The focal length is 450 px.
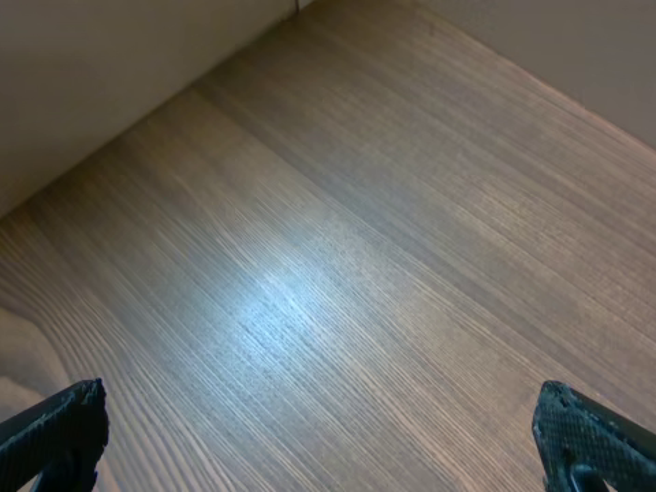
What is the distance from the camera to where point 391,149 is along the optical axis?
47.5cm

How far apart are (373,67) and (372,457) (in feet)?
1.376

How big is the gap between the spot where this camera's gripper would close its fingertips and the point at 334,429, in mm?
289

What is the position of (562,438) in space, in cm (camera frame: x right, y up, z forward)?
(4.5, -3.7, 8.5)

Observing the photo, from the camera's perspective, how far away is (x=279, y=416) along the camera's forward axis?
0.366 m

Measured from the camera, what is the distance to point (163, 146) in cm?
49.0

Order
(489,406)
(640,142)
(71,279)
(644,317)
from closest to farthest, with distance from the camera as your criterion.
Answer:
(489,406) < (644,317) < (71,279) < (640,142)

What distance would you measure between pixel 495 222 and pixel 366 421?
0.736 feet

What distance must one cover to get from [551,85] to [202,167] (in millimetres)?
402

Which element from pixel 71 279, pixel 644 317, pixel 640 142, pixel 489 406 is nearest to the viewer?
pixel 489 406

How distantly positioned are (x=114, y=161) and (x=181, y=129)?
81 millimetres

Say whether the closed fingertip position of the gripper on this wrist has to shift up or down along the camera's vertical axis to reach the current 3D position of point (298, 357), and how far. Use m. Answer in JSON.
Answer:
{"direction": "down", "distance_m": 0.063}

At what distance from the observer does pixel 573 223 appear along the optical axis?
43.1 cm

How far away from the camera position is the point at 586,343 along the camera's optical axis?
1.251 feet

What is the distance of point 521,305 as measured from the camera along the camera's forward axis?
0.398m

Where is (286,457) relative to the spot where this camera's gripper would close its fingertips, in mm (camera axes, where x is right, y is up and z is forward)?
(-32, -135, 258)

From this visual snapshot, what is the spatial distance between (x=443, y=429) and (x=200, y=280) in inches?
9.88

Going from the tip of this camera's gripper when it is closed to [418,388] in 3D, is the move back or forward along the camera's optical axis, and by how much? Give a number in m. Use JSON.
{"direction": "forward", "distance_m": 0.275}

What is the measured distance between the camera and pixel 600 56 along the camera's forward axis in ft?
1.449

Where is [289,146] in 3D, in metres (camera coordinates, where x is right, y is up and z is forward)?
(-0.042, 0.107, 0.482)

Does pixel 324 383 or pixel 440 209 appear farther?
pixel 440 209

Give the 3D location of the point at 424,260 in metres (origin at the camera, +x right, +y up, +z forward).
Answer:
(0.091, -0.013, 0.419)

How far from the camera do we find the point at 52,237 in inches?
17.70

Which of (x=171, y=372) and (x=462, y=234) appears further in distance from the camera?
(x=462, y=234)

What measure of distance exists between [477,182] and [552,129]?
0.367ft

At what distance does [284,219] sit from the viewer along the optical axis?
443mm
